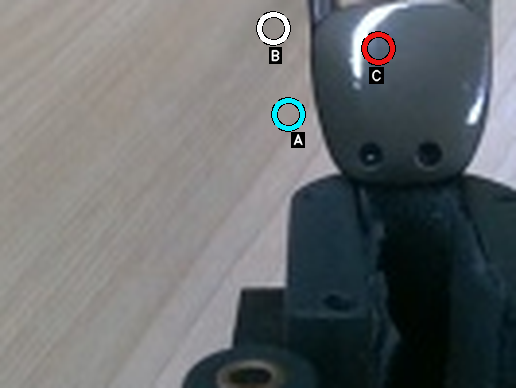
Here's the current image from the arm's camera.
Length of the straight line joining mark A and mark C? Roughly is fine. Straight line: 5 inches.
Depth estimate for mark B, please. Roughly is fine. The camera is 10 inches from mark B.
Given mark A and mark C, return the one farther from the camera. I'd go with mark A.
